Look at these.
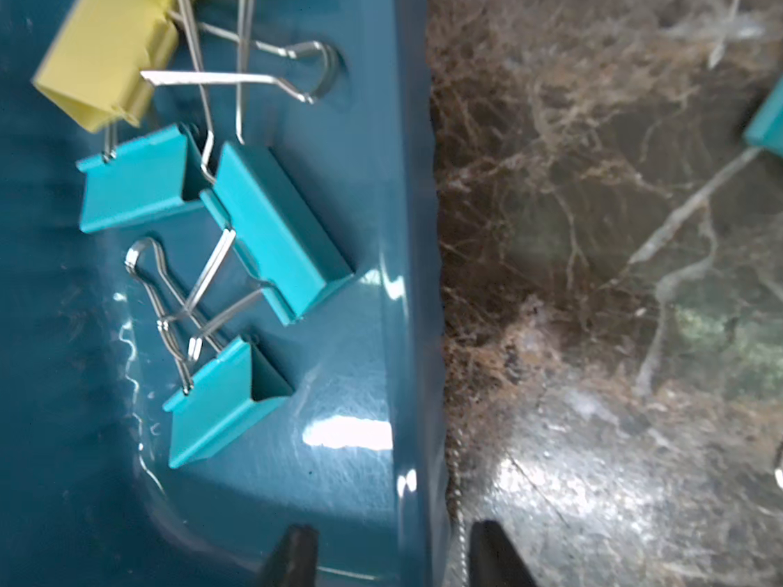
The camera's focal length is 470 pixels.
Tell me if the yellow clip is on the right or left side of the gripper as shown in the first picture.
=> Left.
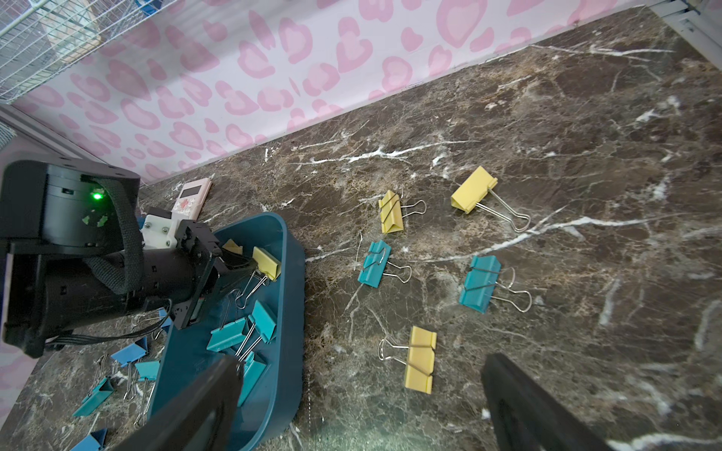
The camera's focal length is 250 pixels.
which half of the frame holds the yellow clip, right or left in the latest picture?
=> Right.
